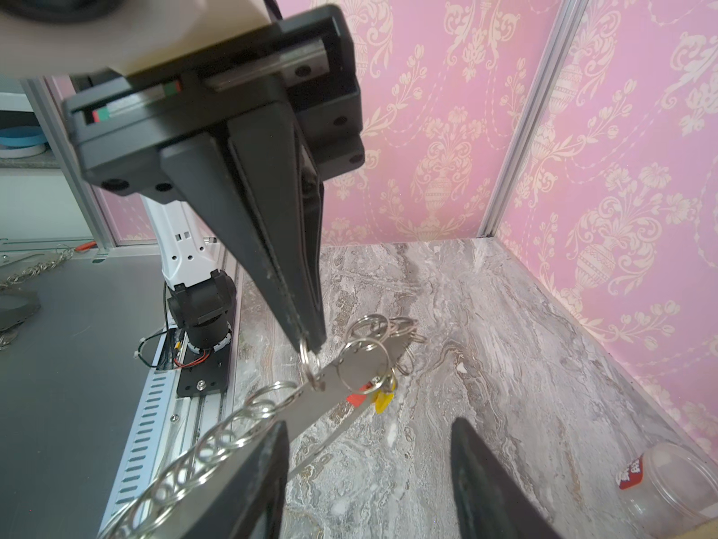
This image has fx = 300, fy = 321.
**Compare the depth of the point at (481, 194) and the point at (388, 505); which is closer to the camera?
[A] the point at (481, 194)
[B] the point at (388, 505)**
B

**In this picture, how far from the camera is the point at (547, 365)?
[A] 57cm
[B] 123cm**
A

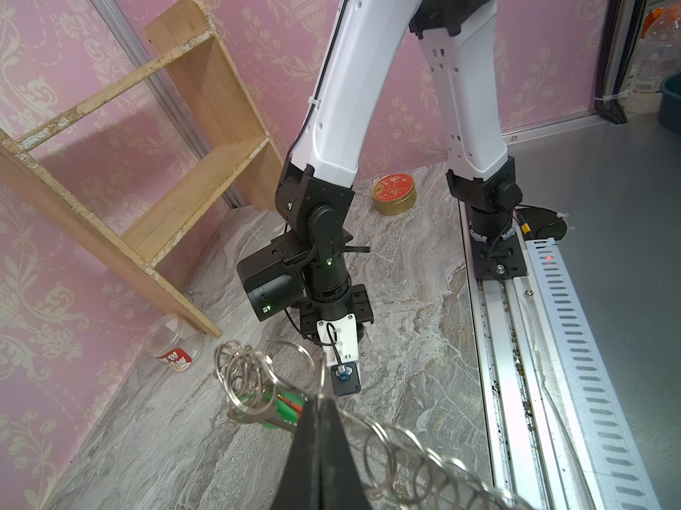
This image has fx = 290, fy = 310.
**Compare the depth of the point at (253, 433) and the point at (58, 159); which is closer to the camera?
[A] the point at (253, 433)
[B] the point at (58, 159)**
A

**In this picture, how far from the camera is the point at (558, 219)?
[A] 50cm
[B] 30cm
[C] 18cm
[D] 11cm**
A

